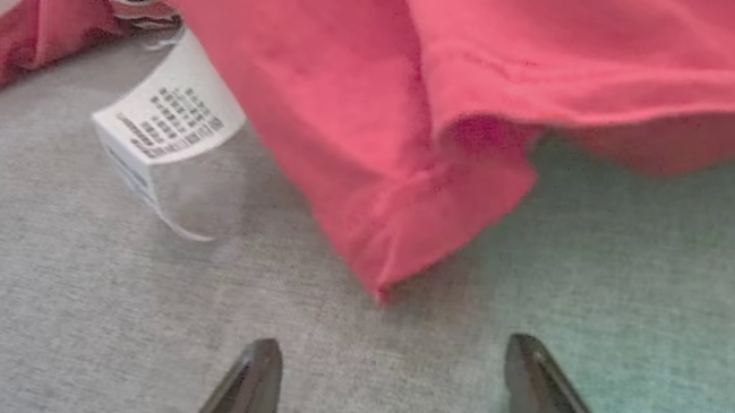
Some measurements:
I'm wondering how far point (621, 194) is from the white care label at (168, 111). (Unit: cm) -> 10.8
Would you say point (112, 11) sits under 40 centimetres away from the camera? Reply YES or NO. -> YES.
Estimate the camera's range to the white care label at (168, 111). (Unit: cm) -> 14.0
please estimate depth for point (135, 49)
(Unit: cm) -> 23.8
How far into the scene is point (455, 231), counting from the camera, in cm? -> 11.1
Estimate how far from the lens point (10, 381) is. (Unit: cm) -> 13.1
